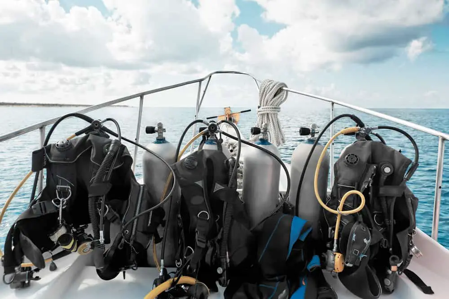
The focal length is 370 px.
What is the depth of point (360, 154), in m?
1.612
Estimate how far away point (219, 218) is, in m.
1.640
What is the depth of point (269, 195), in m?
1.774
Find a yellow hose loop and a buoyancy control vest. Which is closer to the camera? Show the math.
Yellow hose loop: pixel (167, 188), depth ≈ 174.8 cm
Buoyancy control vest: pixel (211, 218), depth ≈ 155.4 cm
Comparison: 155.4 < 174.8
Answer: buoyancy control vest
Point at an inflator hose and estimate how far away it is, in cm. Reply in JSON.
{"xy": [94, 201], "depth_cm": 152.8}
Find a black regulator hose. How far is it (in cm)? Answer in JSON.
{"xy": [229, 204], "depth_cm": 157.3}
